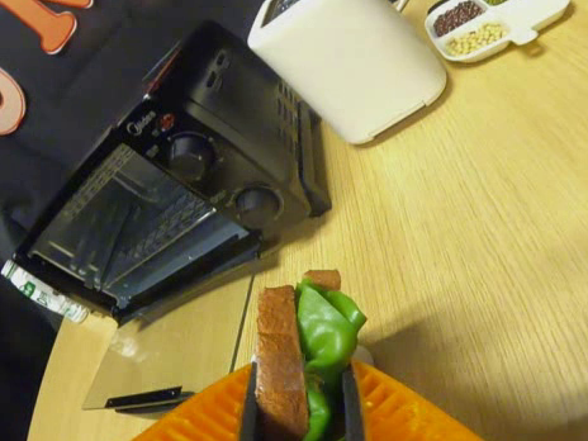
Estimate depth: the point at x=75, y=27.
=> About 25.5 in
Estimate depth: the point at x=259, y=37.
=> About 12.2 in
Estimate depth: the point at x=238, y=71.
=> About 15.7 in
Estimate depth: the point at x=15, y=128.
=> About 33.1 in
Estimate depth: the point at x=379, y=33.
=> About 11.8 in
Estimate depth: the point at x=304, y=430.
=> About 4.4 in
